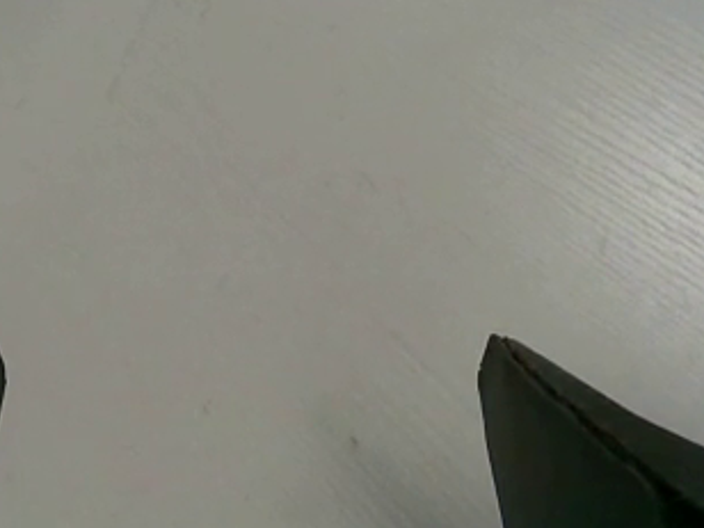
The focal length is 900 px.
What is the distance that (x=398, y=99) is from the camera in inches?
14.03

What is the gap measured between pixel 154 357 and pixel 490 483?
159 millimetres

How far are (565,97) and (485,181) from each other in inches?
1.61

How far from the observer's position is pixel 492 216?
13.06 inches

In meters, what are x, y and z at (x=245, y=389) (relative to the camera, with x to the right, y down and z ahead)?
(-0.044, 0.052, 0.369)

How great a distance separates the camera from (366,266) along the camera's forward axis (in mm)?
352

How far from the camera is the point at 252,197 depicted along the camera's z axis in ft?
1.251

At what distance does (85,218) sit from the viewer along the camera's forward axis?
425 millimetres

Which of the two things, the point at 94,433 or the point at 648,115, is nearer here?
the point at 648,115

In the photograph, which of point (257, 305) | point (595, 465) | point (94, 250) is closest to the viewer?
point (595, 465)

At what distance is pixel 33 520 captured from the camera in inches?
16.24

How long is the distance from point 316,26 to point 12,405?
23.4cm

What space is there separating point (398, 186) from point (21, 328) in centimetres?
21.0

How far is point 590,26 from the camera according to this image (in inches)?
12.80

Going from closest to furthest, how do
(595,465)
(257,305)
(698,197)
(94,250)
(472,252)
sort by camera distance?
1. (595,465)
2. (698,197)
3. (472,252)
4. (257,305)
5. (94,250)

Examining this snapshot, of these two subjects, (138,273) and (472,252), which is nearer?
(472,252)

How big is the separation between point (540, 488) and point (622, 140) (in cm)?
21.6

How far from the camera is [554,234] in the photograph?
321 mm

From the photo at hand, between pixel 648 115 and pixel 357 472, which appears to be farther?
pixel 357 472

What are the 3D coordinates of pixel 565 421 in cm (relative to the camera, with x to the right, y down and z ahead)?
(2.6, 1.9, 11.2)

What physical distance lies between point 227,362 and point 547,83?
0.169 metres

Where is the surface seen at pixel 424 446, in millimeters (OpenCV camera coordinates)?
(26, 67, 331)

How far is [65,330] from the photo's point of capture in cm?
42.0
